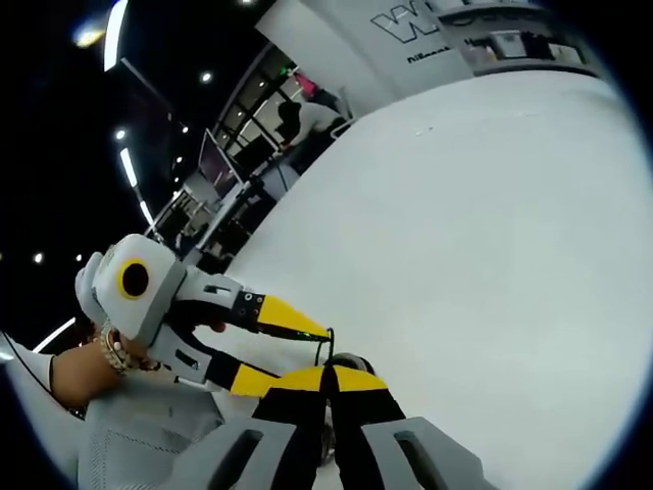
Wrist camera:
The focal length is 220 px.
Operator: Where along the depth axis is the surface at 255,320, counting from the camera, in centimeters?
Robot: Roughly 12.7 cm
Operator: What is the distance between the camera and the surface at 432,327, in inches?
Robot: Roughly 5.3 in
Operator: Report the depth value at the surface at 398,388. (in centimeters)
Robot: Roughly 12.0 cm
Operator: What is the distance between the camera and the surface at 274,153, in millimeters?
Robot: Roughly 2550 mm
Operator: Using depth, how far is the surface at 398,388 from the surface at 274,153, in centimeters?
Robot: Roughly 295.3 cm
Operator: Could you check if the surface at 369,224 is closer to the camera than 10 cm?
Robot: No
